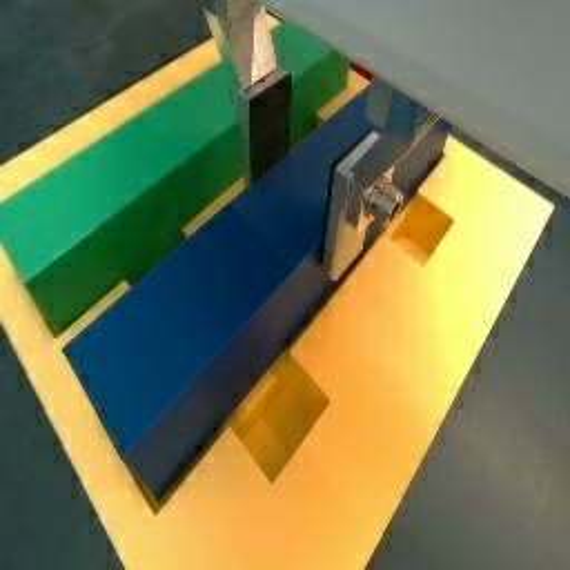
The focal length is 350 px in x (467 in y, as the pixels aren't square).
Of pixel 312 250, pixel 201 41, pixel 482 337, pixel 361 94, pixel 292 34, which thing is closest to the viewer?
pixel 312 250

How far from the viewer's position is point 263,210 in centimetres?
13.5

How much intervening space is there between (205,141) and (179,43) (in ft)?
0.705

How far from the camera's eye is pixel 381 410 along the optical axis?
135mm

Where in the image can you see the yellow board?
(444, 335)

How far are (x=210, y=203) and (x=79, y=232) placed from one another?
0.208 feet

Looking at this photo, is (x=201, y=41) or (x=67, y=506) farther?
(x=201, y=41)

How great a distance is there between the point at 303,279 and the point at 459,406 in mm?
121

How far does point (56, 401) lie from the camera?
0.134m

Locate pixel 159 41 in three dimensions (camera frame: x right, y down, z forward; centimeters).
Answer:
(-10.9, -16.9, 31.6)

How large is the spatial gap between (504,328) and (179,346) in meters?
0.201

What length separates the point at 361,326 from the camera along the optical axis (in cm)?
15.1

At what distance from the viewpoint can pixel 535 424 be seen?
187 millimetres

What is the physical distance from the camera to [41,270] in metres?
0.127

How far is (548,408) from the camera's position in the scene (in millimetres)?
191

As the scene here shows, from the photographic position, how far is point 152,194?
0.150 meters

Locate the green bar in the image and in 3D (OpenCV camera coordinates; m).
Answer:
[112,201], at (-0.068, -0.027, 0.143)

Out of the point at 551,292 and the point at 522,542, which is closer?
the point at 522,542

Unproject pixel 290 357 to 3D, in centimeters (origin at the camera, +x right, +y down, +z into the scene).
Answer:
(0.5, 2.2, 14.6)
